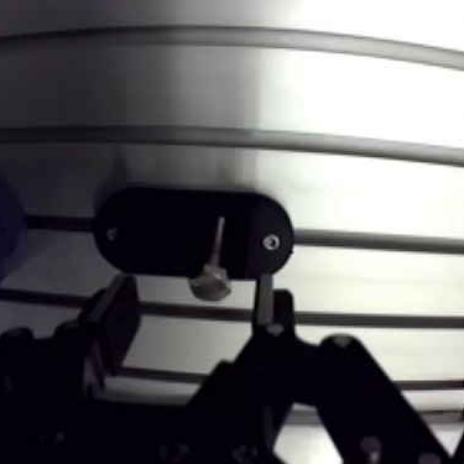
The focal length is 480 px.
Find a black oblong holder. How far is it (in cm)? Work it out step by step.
Location: (156, 223)
Edge pixels: (93, 228), (293, 238)
Span in the image = sqrt((293 - 93)**2 + (238 - 228)**2) = 200 px
Physical span ~ 10.3 cm
Depth = focal length * physical span / span in the image = 480 * 10.3 / 200 = 24.7 cm
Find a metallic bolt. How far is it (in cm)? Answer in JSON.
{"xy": [271, 241], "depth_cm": 23.7}
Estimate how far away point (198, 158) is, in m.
0.23
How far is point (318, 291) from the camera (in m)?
0.26
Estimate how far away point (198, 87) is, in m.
0.21
